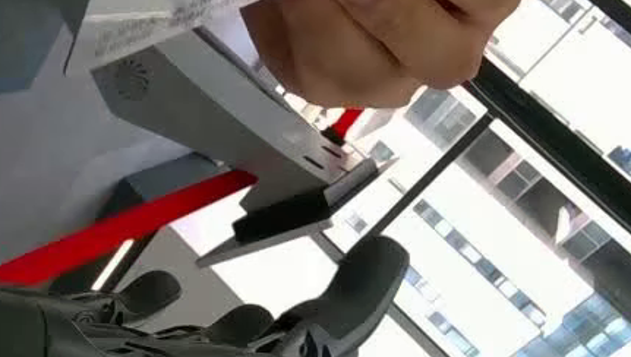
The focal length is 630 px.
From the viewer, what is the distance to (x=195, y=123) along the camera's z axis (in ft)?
3.95

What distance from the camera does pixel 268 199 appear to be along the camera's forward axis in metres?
1.17

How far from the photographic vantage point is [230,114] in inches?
46.13

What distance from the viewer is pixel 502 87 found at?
3.02 m

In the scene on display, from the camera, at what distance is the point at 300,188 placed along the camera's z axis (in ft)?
3.76

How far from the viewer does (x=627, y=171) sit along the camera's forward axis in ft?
9.58

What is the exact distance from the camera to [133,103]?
1265 millimetres

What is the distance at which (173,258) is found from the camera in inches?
112.81
